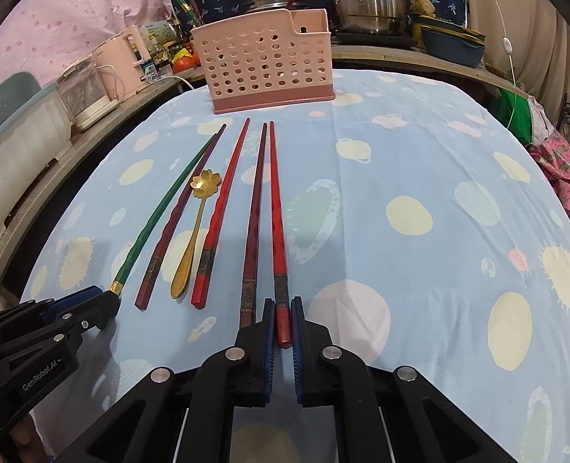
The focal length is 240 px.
Input: At what distance from the camera does the basket near (266, 58) appear (centimeters)? Answer in a sentence.
Output: It's about 26 centimetres away.
Input: At what distance from the camera does the dark red chopstick near (253, 227) appear (centimeters)? Answer in a sentence.
Output: It's about 16 centimetres away.
Input: At what distance from the camera does the spot at (297, 109) appear (centimeters)? Answer in a sentence.
Output: It's about 29 centimetres away.
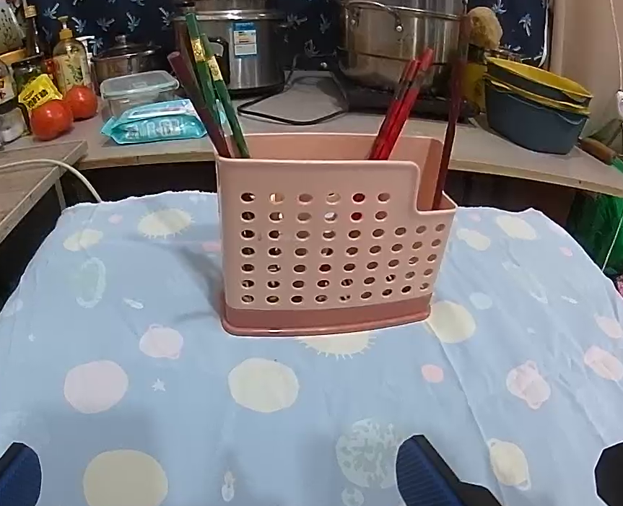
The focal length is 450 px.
Input: At what distance from the camera does the blue planet-print cloth near (249, 494) appear (centimeters)? Answer in a sentence.
Output: It's about 23 centimetres away.
Input: At what distance from the camera does the pink perforated utensil holder near (328, 238) appear (centimeters)? Answer in a sentence.
Output: It's about 32 centimetres away.
Input: At what distance from the camera does the spot at (170, 363) appear (centimeters)? Answer in a sentence.
Output: It's about 31 centimetres away.
